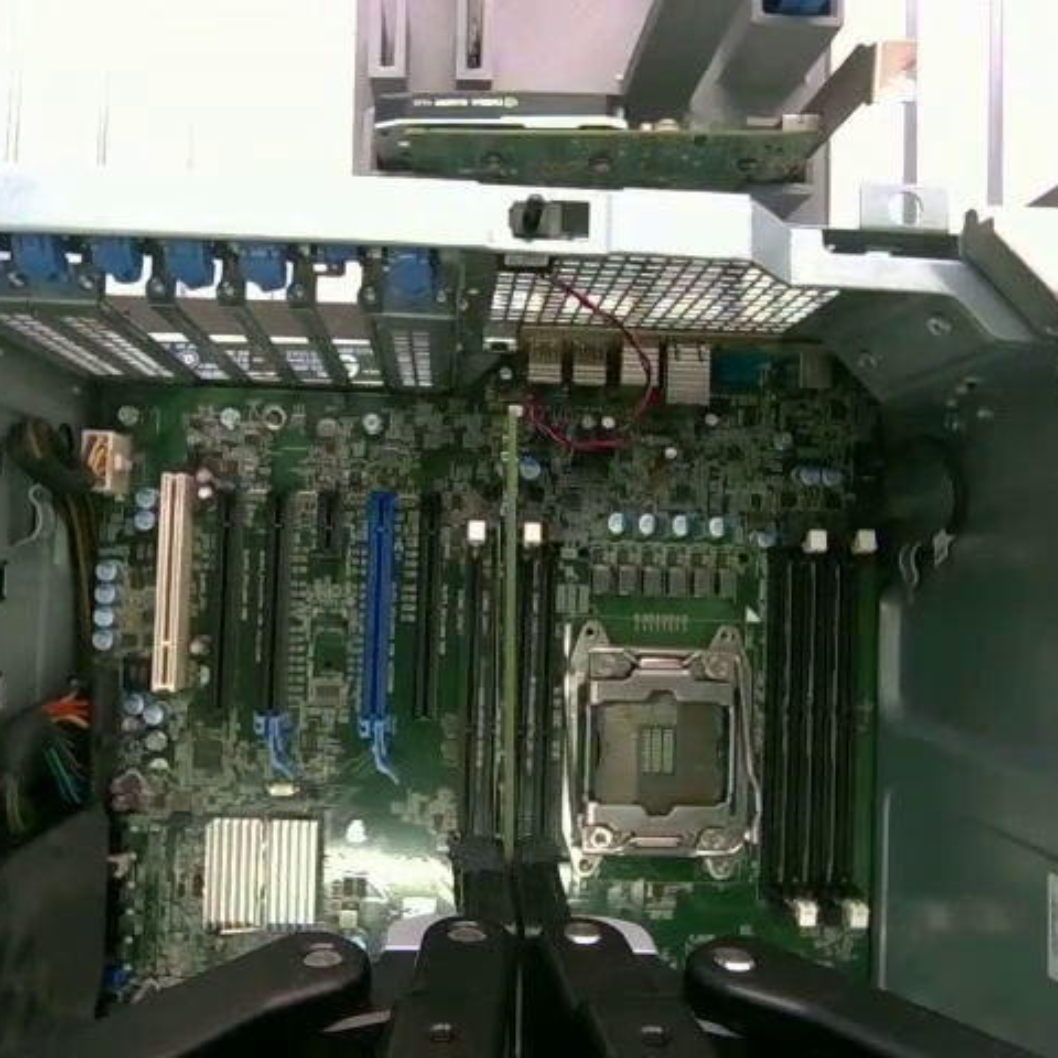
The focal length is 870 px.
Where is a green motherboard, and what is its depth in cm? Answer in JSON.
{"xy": [408, 560], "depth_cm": 35.6}
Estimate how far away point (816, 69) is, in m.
0.385
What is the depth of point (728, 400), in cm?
36.2
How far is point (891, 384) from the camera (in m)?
0.300
